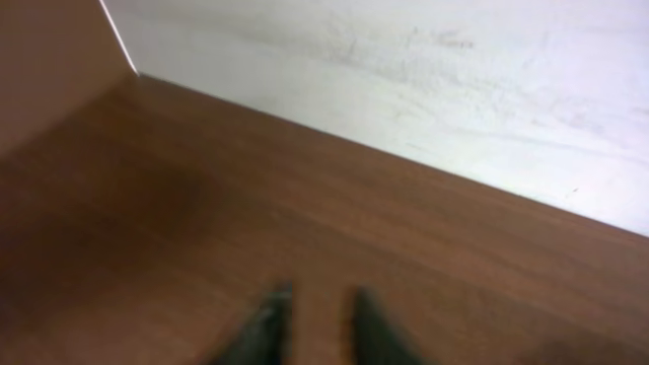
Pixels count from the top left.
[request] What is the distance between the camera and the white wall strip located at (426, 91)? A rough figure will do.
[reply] It's about 15 inches away.
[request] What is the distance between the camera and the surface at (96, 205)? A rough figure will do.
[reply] It's about 16 inches away.
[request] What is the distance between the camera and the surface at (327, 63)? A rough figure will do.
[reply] It's about 16 inches away.
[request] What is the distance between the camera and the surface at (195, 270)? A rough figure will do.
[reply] It's about 14 inches away.
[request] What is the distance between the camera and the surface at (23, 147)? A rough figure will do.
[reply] It's about 18 inches away.
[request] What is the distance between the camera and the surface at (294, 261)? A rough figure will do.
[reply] It's about 14 inches away.
